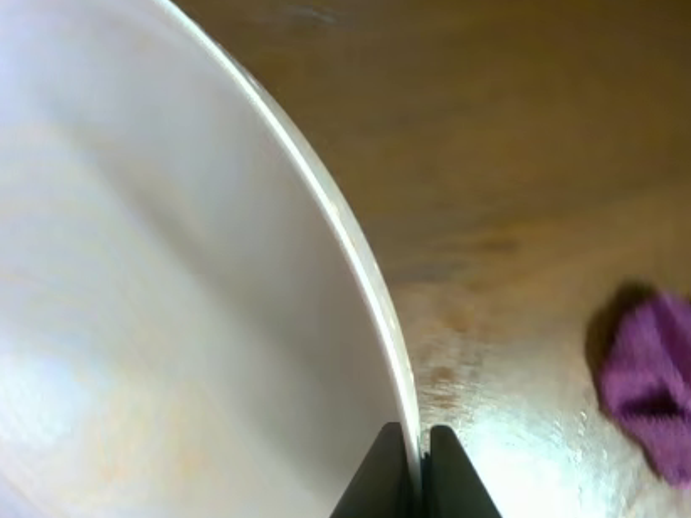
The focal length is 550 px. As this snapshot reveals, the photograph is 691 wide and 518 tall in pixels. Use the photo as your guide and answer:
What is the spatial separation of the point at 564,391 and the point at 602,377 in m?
0.027

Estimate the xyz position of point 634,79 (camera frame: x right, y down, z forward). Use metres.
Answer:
(0.205, -0.127, 0.361)

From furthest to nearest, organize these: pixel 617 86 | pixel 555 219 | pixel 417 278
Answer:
pixel 617 86, pixel 555 219, pixel 417 278

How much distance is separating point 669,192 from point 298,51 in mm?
270

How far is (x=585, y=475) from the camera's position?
317 millimetres

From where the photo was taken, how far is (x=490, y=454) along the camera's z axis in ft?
0.985

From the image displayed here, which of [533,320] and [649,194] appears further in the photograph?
[649,194]

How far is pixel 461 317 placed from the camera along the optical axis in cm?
30.3

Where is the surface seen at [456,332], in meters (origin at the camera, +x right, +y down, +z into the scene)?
(0.063, 0.041, 0.302)

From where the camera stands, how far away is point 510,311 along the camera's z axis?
1.026ft

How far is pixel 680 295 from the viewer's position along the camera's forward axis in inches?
13.90

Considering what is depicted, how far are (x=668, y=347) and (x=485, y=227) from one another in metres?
0.136

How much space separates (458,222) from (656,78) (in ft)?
0.668

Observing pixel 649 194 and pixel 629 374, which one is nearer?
pixel 629 374

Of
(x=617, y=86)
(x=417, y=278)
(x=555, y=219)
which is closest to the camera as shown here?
(x=417, y=278)

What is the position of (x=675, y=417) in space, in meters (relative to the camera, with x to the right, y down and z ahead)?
(0.198, 0.096, 0.306)

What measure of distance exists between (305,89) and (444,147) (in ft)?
0.277

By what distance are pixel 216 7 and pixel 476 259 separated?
7.54 inches

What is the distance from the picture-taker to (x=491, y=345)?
12.09 inches

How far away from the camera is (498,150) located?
322mm

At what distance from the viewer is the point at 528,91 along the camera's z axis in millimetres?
333

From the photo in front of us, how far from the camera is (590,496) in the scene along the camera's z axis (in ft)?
1.039

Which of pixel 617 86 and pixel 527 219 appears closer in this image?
pixel 527 219
